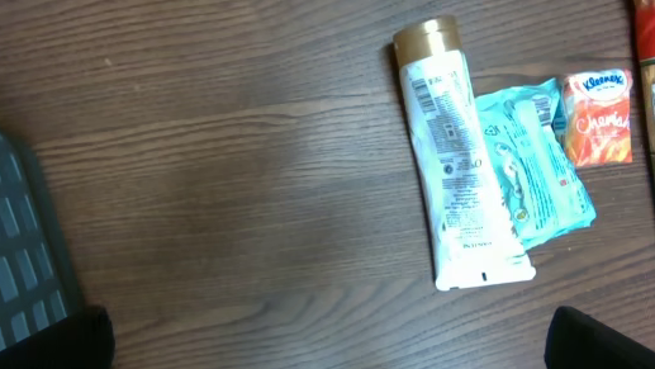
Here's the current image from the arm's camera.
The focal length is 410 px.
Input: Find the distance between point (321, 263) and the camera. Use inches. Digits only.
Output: 13.7
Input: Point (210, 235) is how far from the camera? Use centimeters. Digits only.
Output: 34.4
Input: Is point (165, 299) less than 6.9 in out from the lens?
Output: no
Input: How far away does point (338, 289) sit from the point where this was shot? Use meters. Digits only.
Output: 0.352
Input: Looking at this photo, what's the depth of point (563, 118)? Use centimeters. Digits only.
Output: 31.9
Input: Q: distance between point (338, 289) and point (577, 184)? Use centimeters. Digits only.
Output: 20.8
